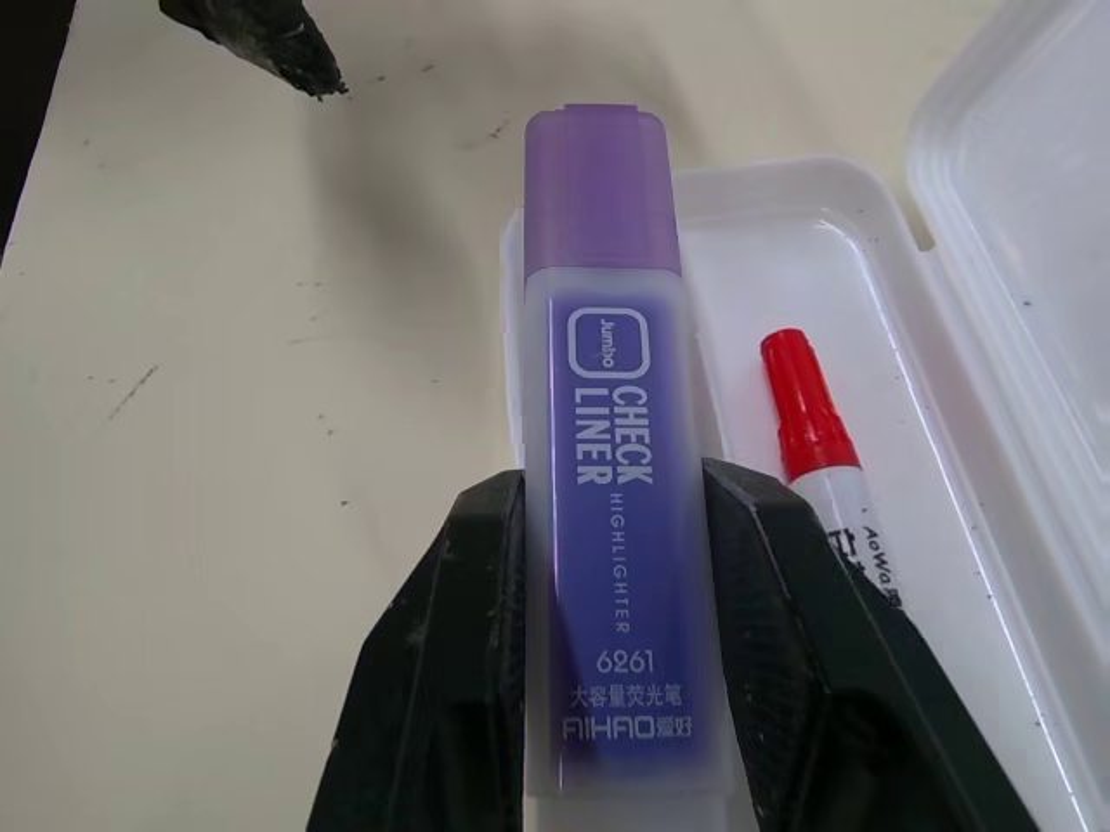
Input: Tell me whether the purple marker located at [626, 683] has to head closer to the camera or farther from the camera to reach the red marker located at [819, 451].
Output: Farther.
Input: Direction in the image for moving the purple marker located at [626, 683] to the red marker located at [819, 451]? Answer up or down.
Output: Up.
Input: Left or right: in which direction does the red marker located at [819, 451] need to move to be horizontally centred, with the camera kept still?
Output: Left.
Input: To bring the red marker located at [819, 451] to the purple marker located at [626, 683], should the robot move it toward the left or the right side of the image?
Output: Left.
